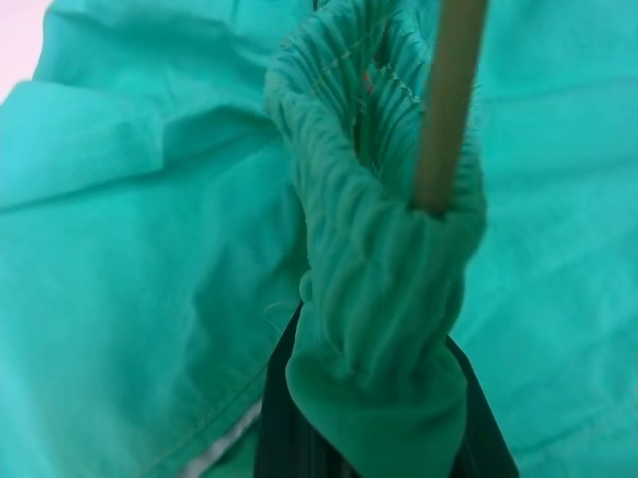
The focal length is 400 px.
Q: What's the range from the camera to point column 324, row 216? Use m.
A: around 0.061 m
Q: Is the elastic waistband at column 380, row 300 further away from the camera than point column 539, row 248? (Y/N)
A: N
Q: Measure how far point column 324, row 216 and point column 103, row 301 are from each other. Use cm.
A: around 7.4 cm
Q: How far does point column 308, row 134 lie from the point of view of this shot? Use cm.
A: around 6.4 cm
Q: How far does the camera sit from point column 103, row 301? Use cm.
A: around 10.3 cm
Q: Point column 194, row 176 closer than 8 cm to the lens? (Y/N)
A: N
